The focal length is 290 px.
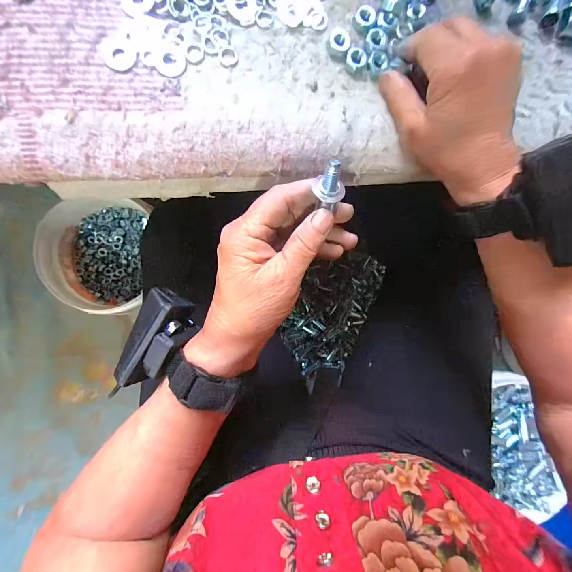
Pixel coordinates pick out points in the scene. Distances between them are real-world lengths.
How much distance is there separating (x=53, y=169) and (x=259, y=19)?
18.5 centimetres

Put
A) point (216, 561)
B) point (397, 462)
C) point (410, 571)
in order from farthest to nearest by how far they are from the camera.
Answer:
point (397, 462) > point (216, 561) > point (410, 571)

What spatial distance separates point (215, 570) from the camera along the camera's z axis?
0.620ft

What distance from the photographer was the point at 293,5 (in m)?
0.223

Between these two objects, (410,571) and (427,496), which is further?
(427,496)

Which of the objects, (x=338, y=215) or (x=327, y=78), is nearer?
(x=338, y=215)

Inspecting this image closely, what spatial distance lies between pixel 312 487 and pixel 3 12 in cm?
40.6

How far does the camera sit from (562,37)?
9.62 inches

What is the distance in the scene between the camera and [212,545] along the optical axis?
20.2 cm

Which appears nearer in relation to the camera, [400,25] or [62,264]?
[400,25]

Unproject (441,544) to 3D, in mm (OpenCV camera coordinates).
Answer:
(97, 161, 183)

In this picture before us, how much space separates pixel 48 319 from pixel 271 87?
0.725 meters

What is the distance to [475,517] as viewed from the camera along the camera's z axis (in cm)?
20.6

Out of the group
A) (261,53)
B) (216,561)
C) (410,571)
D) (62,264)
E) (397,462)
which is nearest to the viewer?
(410,571)

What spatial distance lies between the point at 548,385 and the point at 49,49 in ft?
1.398

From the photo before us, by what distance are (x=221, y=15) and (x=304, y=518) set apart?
0.377 m

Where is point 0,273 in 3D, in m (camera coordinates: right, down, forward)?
(-0.617, -0.028, 0.634)

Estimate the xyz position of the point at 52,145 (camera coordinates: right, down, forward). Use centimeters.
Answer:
(-15.6, -9.4, 19.6)

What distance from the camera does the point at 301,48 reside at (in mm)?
225

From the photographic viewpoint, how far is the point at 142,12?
211 millimetres

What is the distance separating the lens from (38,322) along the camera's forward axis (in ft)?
2.171

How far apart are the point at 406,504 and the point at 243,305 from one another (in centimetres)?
18.7

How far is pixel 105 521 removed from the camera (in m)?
0.197
